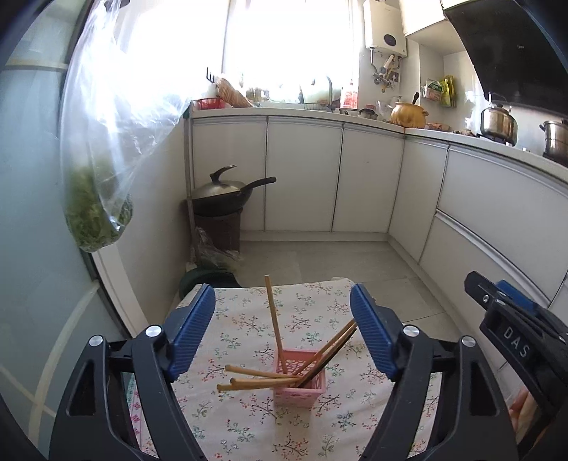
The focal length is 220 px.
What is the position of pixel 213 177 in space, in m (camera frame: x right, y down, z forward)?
(-0.318, -0.244, 0.934)

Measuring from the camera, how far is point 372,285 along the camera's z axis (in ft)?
3.234

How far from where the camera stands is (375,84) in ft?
4.401

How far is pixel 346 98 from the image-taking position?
1.443 metres

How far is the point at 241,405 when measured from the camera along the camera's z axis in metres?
0.278

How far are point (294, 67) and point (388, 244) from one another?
58.73 inches

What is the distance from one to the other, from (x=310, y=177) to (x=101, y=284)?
3.444 feet

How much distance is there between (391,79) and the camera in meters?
1.301

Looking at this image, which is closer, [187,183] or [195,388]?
[195,388]

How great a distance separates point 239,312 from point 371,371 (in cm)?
31.9

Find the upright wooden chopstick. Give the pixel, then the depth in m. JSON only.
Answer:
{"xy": [274, 324], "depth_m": 0.296}

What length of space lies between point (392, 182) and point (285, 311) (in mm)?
1054

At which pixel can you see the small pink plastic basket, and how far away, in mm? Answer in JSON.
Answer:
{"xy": [300, 384], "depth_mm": 274}

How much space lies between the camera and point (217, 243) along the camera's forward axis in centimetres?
98.1

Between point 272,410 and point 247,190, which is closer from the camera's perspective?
point 272,410

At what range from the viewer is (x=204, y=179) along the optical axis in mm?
1096

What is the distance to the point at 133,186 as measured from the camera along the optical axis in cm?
53.3

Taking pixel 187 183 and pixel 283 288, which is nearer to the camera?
pixel 283 288

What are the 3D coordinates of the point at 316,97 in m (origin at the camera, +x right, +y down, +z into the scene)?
(0.222, -0.910, 1.275)
